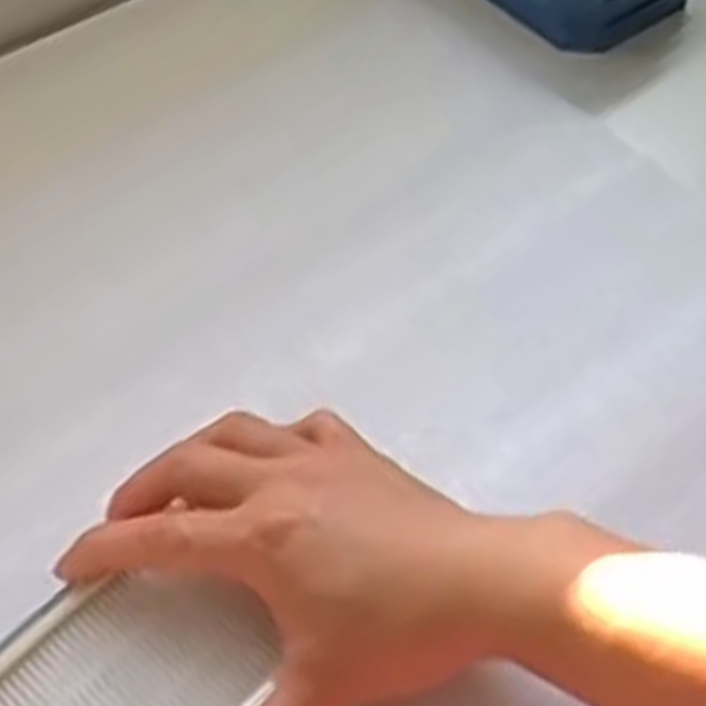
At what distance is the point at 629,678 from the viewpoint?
1.406 ft

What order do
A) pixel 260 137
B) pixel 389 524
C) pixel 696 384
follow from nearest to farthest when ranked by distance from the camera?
pixel 389 524, pixel 696 384, pixel 260 137

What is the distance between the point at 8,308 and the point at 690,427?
1.004 feet

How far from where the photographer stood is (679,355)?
58.5 cm

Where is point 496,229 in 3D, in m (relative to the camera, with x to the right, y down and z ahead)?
(0.065, -0.056, 0.613)

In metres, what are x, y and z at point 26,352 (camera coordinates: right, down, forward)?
(-0.146, -0.001, 0.615)

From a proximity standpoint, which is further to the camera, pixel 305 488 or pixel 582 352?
pixel 582 352

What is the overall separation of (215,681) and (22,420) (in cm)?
16.9

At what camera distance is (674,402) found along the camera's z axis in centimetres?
57.9

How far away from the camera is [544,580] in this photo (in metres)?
0.438

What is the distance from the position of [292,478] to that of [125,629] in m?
0.079

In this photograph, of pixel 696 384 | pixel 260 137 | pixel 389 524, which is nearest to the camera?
pixel 389 524

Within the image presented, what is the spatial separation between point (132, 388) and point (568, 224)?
206 millimetres

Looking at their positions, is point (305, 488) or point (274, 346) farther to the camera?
point (274, 346)

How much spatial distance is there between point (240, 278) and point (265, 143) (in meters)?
0.074

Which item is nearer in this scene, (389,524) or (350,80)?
(389,524)

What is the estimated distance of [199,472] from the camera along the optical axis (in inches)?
19.63

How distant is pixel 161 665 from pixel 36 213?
249 millimetres

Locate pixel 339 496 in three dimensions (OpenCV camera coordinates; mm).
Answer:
(-4, 48, 472)

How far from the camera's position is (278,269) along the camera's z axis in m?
0.618

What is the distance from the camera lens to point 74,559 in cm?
49.4

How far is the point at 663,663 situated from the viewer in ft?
1.383

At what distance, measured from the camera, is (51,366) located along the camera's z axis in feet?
2.001
